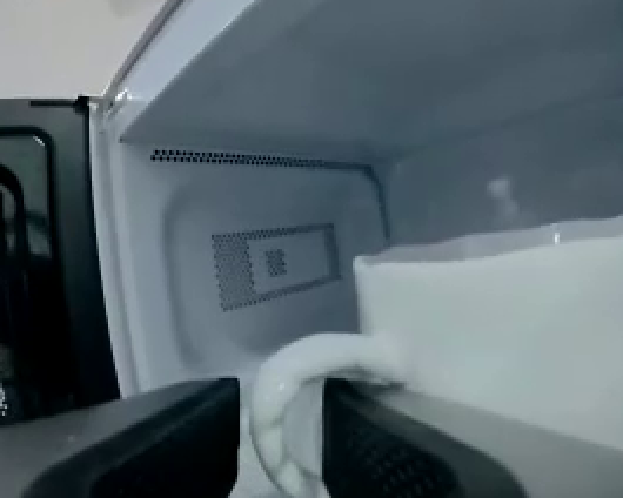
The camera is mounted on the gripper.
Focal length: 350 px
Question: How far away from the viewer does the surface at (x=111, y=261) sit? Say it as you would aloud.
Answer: seventeen centimetres

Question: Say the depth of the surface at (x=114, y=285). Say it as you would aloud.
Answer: seventeen centimetres

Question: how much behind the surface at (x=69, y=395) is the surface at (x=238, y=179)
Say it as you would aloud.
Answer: eight centimetres

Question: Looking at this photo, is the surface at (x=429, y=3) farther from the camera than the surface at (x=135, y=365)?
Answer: no

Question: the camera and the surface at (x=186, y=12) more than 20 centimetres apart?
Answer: no

